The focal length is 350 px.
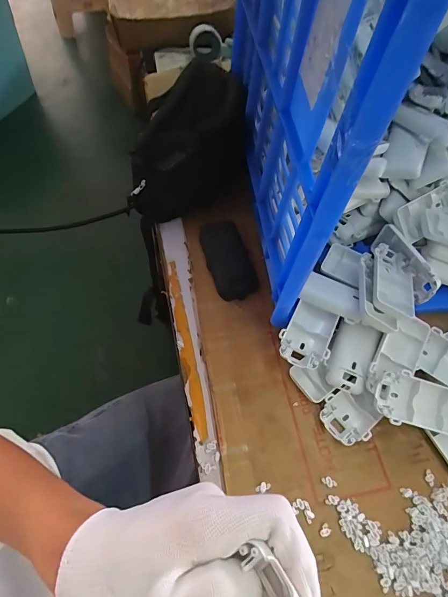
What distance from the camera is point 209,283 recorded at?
0.438 m

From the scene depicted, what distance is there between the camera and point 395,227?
0.401 metres

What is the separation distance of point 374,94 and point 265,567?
0.241 metres

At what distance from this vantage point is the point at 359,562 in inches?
12.02

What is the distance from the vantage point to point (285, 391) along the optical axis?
378mm

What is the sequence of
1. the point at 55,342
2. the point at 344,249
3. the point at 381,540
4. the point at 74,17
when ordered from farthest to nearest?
the point at 74,17 > the point at 55,342 > the point at 344,249 > the point at 381,540

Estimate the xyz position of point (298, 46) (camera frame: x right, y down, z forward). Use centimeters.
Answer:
(6.2, -21.0, 28.9)

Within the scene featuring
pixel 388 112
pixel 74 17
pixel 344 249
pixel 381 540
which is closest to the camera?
pixel 388 112

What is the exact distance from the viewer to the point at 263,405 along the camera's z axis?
36.9 centimetres

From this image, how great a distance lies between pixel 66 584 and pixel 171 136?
1.439ft

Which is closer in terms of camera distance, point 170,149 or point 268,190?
point 268,190

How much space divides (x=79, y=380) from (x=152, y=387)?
58.3cm

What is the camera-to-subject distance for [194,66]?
1.671ft

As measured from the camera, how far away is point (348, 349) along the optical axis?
37.3 centimetres

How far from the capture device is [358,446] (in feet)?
1.165

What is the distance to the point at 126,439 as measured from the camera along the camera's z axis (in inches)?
19.00

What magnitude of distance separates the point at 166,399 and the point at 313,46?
1.525 feet

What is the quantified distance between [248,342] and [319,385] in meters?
0.091

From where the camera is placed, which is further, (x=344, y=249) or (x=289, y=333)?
(x=344, y=249)

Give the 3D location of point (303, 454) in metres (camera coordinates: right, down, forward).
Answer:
(0.080, 0.157, 0.348)

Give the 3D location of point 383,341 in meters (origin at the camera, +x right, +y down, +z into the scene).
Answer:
(0.166, 0.044, 0.360)

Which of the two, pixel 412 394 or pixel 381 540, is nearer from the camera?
pixel 381 540
